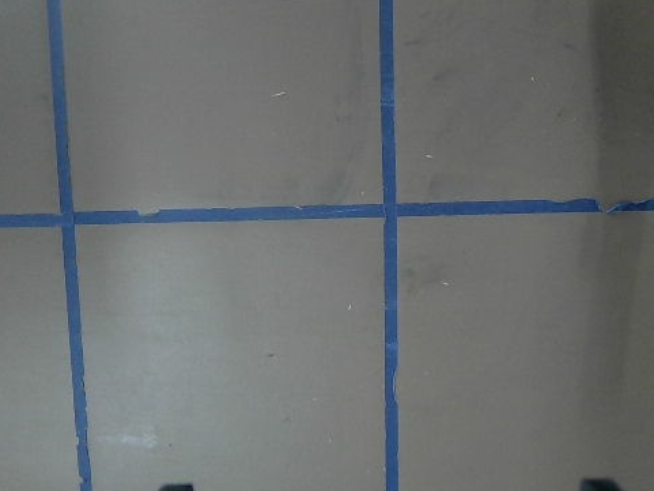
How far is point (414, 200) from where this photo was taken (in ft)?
1.531

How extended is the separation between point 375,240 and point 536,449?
20.4cm

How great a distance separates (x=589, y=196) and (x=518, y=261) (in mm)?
69

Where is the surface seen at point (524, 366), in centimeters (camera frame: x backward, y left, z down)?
(-47.3, -14.9, 9.2)

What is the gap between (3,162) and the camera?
0.480 meters

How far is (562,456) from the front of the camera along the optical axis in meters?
0.477

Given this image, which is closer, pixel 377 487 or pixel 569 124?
pixel 569 124

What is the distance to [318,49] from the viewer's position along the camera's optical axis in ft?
1.512

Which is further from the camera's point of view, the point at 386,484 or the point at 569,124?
the point at 386,484

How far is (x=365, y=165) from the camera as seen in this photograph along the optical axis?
1.529 ft

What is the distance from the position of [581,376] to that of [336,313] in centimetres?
19.1

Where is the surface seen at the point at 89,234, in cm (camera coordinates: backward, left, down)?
(-48.1, 18.0, -0.8)

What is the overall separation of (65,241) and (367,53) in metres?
0.265

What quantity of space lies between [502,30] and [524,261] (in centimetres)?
16.7

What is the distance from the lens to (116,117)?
47.3 centimetres

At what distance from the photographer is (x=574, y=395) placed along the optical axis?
0.473m

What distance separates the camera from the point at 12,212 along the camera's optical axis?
48.3 centimetres

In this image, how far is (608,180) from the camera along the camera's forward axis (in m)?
0.458

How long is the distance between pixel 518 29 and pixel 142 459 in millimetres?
430

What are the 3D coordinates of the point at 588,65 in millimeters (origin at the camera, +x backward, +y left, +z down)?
(-452, -186, -128)
